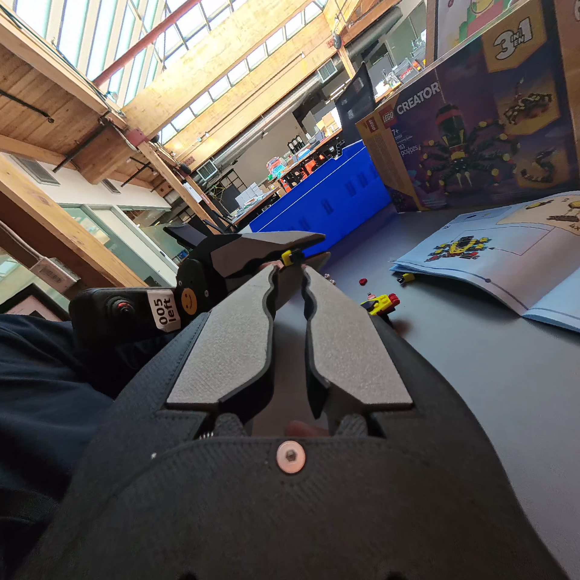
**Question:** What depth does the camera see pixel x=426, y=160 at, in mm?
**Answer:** ~272mm

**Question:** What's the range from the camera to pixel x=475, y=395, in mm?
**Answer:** ~136mm

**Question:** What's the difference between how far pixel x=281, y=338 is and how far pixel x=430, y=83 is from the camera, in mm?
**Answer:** ~91mm

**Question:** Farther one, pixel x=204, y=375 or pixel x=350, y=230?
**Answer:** pixel x=350, y=230

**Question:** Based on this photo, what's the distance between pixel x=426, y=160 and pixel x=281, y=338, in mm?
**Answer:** ~265mm

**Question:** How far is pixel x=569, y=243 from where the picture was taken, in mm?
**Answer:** ~157mm

